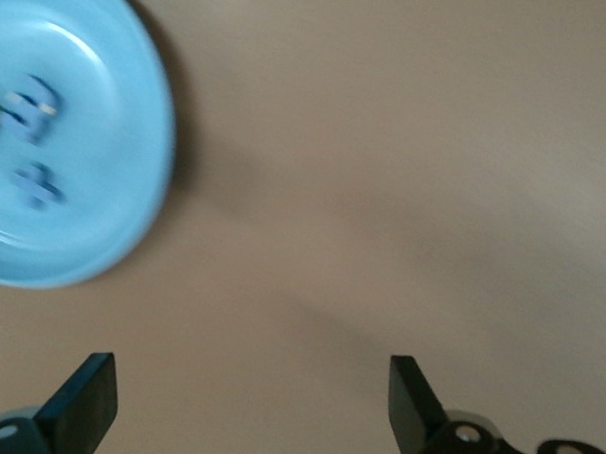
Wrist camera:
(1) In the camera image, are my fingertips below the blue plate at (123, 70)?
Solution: yes
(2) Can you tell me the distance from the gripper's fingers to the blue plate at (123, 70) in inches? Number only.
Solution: 7
